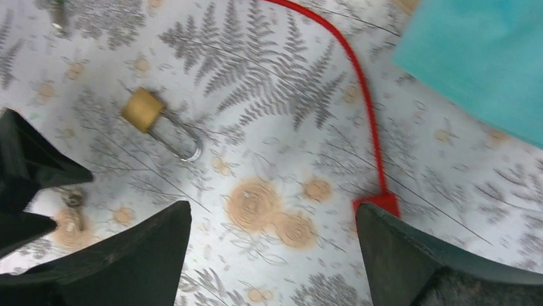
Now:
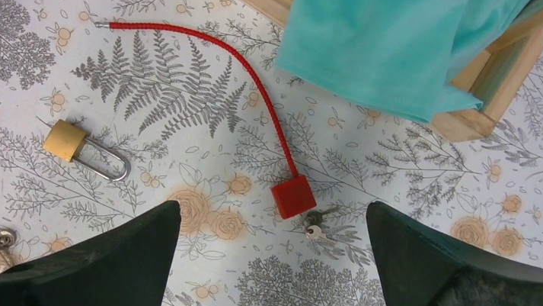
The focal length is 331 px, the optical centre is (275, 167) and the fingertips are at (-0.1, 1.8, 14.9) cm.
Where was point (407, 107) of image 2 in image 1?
out of view
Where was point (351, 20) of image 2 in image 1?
[508, 13]
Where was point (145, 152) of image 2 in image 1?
[220, 135]
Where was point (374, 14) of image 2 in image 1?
out of view
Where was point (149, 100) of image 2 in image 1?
[233, 78]
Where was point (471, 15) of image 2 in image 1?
out of view
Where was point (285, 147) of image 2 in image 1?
[378, 157]
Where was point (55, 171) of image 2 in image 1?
[130, 140]
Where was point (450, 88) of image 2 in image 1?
out of view
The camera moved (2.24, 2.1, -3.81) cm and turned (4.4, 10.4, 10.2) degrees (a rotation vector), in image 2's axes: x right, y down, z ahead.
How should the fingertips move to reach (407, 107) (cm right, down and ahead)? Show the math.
Match in image 1: out of view, so can't triangulate
Estimated depth ≈ 24.6 cm
Right of the camera ≈ 10.0 cm
Down from the camera ≈ -4.5 cm
Offset = (right, down, depth) − fingertips = (10.0, -4.5, 24.6) − (-0.1, 1.8, 14.9) = (10.1, -6.3, 9.7) cm
Would the fingertips close on that exact spot? no
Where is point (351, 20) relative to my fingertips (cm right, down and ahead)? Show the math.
Match in image 1: (508, 13)
Lens distortion: small
With the camera's turn undone = (508, 13) rotated by (-4.4, -10.4, -10.2) degrees = (398, 27)
Disparity in x = 398 − 351 = 47 px
Pixels from centre = 398 − 275 = 123 px
Depth = (focal length × move right − pixels from centre × move ahead) / disparity = (331 × 2.24 − 123 × (-3.81)) / 47 = (741.44 − (-468.63)) / 47 = 1210.07 / 47 = 25.7 cm
Right of the camera ≈ 6.0 cm
Down from the camera ≈ -11.6 cm
Offset = (right, down, depth) − fingertips = (6.0, -11.6, 25.7) − (-0.1, 1.8, 14.9) = (6.1, -13.4, 10.8) cm
Would the fingertips close on that exact spot? no
